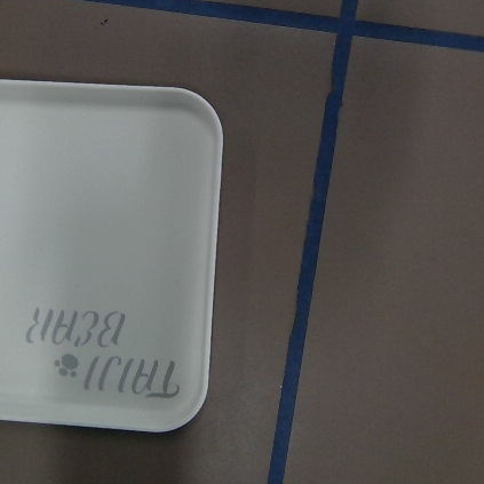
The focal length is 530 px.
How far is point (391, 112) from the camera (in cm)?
34.5
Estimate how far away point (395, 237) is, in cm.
34.5
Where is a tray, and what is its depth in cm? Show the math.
Location: (34, 217)
Edge pixels: (23, 420), (39, 83)
Span in pixels = sqrt((39 - 23)^2 + (420 - 83)^2) = 337 px
Real span ≈ 22.3 cm
Depth = focal length * real span / span in pixels = 530 * 22.3 / 337 = 35.1 cm
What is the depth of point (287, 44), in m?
0.348
